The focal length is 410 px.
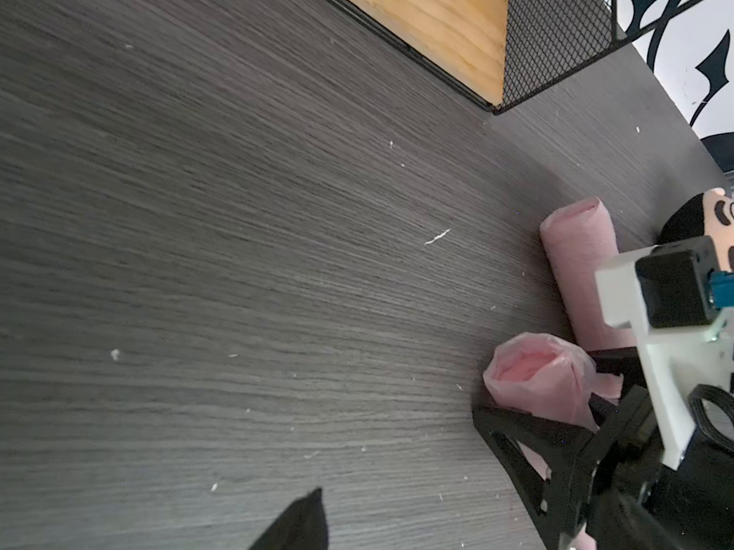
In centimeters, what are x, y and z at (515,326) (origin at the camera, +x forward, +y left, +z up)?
(27.2, -10.4, -3.3)

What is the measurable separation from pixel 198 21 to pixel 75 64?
0.049 meters

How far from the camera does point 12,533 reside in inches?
5.66

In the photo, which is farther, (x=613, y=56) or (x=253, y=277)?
(x=613, y=56)

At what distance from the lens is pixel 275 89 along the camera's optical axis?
0.206m

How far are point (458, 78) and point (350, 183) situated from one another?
10.7 cm

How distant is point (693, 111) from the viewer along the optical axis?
0.573m

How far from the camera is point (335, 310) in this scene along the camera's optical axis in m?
0.205

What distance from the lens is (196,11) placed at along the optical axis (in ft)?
0.635

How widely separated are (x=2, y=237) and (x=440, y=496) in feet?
0.677

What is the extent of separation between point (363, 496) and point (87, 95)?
186 millimetres

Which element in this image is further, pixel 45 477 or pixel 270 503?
pixel 270 503

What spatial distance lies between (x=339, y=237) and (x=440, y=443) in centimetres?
12.0

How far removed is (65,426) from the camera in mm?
153

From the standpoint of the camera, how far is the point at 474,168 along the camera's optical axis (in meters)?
0.272

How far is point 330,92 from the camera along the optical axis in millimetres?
221

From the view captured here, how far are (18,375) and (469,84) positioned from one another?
0.826ft

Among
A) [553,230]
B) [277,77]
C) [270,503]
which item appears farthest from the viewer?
[553,230]

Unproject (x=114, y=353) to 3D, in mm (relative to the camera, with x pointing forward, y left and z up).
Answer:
(162, 83, -25)

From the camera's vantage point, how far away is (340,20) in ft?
0.758

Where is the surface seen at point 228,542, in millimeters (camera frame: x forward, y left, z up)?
(169, 50, -96)

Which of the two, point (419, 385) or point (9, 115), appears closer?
point (9, 115)

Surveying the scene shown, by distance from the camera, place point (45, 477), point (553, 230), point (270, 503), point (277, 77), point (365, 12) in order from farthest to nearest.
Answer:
1. point (553, 230)
2. point (365, 12)
3. point (277, 77)
4. point (270, 503)
5. point (45, 477)
